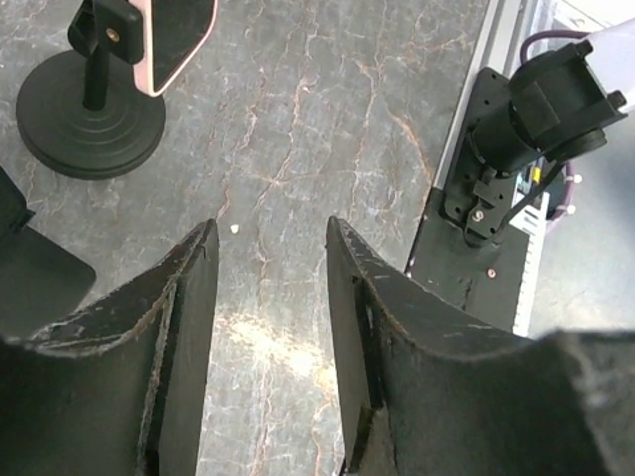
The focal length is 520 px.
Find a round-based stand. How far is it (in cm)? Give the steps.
Position in the image: (82, 143)
Edges: (18, 102), (162, 133)
Size in the image = √((162 - 18)² + (133 - 102)²) = 147 px
Physical size ≈ 10.9 cm
Depth = focal length · physical size / size in the image = 520 · 10.9 / 147 = 38.6 cm
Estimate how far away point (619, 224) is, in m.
0.56
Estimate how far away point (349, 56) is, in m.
0.53
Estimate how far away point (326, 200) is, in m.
0.46
